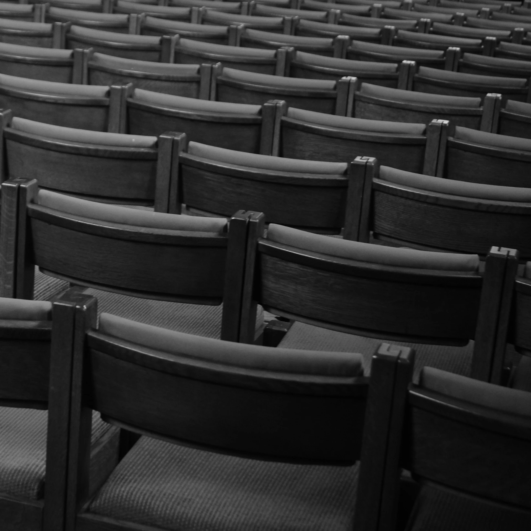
Question: Not the length, the width: how wide is the chair post at pixel (x=488, y=314)? Reply in plain English.
Answer: The breadth of the chair post at pixel (x=488, y=314) is about 0.04m.

Question: What's the span of the light grey cushion at pixel (x=372, y=252) along its longest direction? Reply in plain English.
Answer: Along its longest axis, the light grey cushion at pixel (x=372, y=252) measures 0.42m.

Question: Which of the chair post at pixel (x=488, y=314) and the padded backrest cushion at pixel (x=232, y=351) is the camera farther from? Reply in plain English.
Answer: Of the chair post at pixel (x=488, y=314) and the padded backrest cushion at pixel (x=232, y=351), the one with the larger depth is the chair post.

Question: Report the longest visible dimension of the padded backrest cushion at pixel (x=232, y=351). Reply in plain English.
Answer: The physical length of the padded backrest cushion at pixel (x=232, y=351) comes to roughly 0.43m.

